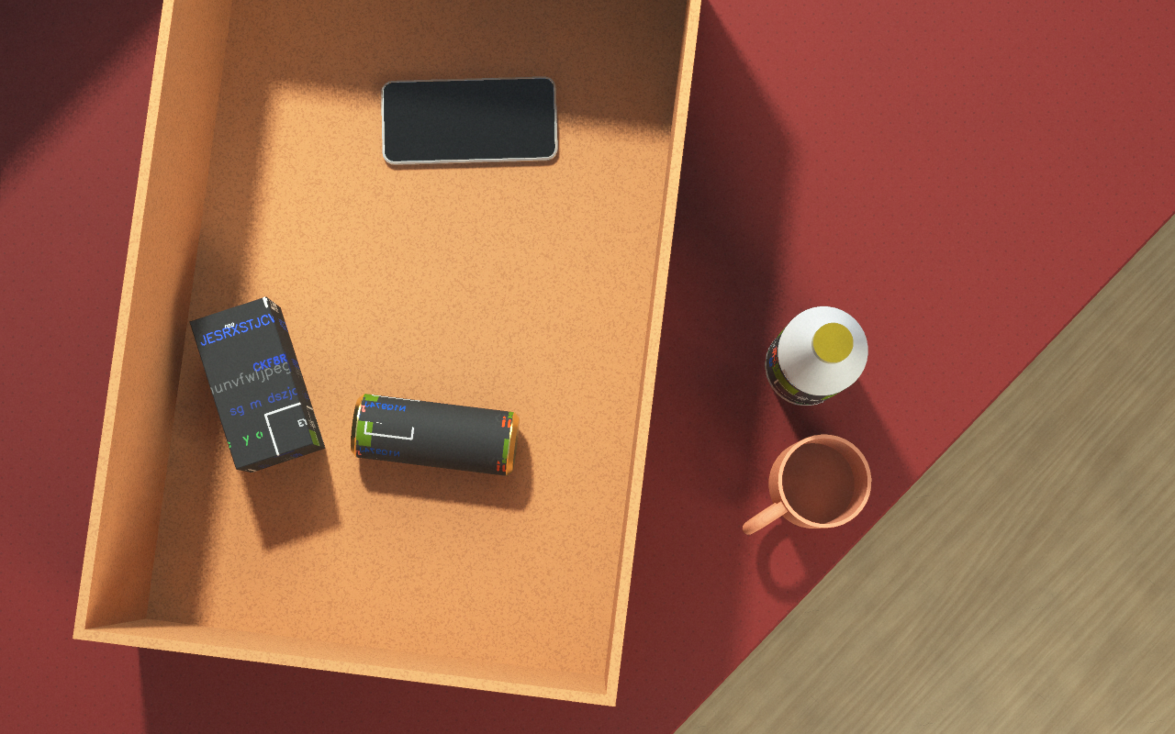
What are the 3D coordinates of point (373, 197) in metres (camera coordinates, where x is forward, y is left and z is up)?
(1.815, 0.181, 0.143)

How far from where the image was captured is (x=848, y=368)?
1.64 meters

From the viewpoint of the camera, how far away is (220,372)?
172.2 cm

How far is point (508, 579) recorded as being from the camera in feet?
5.87

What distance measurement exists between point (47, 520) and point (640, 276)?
0.54m

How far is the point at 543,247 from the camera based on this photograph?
1812 mm

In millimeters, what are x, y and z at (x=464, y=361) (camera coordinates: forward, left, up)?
(1804, 104, 5)

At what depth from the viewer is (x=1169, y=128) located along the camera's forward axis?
5.977ft

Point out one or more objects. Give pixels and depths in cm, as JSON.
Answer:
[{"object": "box", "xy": [257, 384], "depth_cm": 172.1}, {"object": "mug", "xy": [816, 484], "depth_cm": 179.4}]

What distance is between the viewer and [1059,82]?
5.989ft

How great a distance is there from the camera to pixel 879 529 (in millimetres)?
2616

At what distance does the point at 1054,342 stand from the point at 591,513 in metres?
1.03

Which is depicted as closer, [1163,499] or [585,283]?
[585,283]

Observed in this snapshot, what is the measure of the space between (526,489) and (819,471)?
24.5 cm

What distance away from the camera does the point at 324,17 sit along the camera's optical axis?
1828mm

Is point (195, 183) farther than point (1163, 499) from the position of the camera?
No

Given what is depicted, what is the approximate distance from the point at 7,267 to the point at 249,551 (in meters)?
0.32
